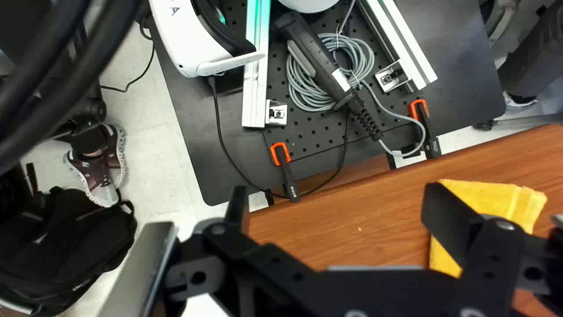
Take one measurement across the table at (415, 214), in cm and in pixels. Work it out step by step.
True span ≈ 16.3 cm
Edges: (402, 168), (428, 256)
Span in pixels = √((428 - 402)² + (256 - 168)²) = 92 px
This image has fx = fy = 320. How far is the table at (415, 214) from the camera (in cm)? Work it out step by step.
Distance from the camera = focal length × true span / span in pixels = 320 × 16.3 / 92 = 56.7 cm
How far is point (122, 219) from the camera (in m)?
1.300
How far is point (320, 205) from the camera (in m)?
0.557
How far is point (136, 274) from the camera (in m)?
0.090
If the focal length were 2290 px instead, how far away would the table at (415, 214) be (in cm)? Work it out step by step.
Distance from the camera = focal length × true span / span in pixels = 2290 × 16.3 / 92 = 405.7 cm
